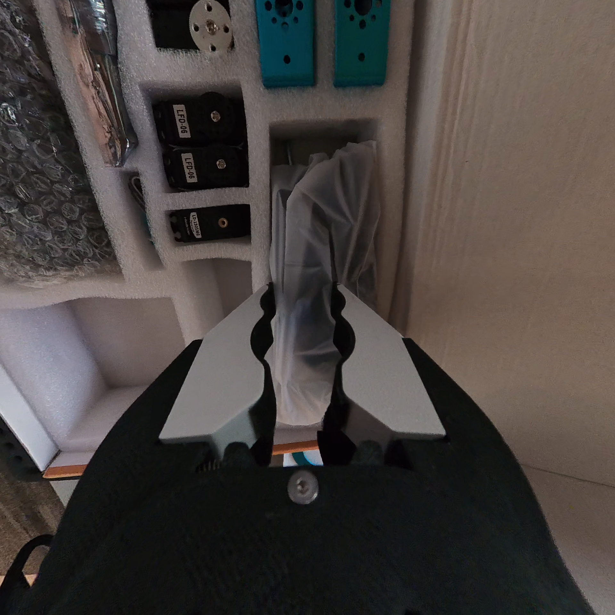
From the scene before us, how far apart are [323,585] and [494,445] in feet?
0.158

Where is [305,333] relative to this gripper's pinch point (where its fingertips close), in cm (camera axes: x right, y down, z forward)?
(0.0, 2.9, -0.3)

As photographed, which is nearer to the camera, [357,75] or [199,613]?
[199,613]

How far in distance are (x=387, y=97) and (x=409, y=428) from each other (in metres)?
0.156

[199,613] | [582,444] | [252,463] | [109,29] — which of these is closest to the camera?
[199,613]

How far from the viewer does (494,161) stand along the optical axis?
0.425 ft

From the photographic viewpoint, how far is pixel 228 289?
0.772 feet

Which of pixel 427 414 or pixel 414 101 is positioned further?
pixel 414 101

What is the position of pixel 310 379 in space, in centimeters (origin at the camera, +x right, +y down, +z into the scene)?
(0.2, 4.4, 15.9)

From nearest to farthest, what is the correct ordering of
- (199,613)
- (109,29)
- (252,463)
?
1. (199,613)
2. (252,463)
3. (109,29)

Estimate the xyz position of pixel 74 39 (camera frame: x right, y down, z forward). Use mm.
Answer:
(-105, -121, 116)

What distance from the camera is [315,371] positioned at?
0.158 m

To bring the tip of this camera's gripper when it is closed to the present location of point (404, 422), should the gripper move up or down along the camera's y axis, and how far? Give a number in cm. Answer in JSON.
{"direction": "down", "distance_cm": 4.2}

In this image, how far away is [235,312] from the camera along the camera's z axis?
10.8cm

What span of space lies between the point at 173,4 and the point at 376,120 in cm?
11.0

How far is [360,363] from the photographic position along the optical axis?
0.273ft

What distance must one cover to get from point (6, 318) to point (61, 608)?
220mm

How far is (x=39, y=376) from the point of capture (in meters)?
0.195

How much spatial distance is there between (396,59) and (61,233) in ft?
0.679

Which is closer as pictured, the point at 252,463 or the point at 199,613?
the point at 199,613

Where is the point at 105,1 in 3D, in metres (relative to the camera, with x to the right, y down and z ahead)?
(-0.089, -0.135, 0.114)

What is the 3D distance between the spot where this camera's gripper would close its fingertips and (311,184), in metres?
0.055

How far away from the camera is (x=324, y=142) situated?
0.156 meters

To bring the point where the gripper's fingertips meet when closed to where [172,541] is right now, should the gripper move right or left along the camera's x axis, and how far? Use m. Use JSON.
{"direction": "left", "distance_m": 0.021}

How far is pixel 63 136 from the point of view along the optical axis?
0.458 feet

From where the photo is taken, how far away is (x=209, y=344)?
0.091 meters

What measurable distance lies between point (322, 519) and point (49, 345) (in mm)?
263
